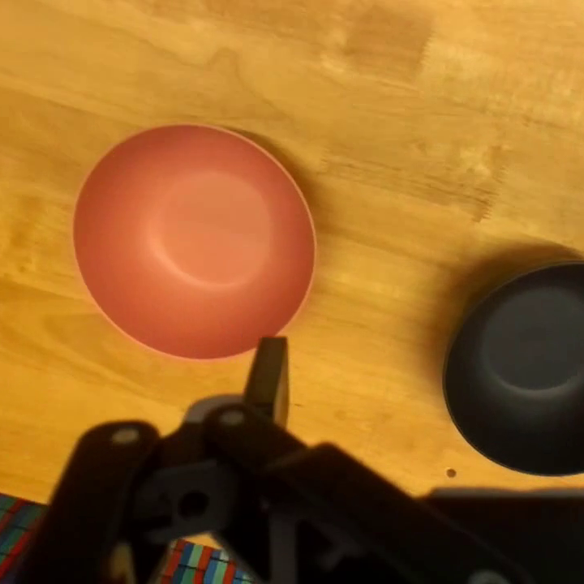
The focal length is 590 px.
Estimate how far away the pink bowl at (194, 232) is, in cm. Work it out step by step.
Actual size ~ 16.8 cm
Edges: (194, 125), (194, 358)
Apparent size = 358 - 125 = 233 px
Distance = focal length * actual size / apparent size = 590 * 16.8 / 233 = 42.5 cm
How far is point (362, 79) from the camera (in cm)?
42.9
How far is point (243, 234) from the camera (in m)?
0.468
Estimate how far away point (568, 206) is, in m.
0.450
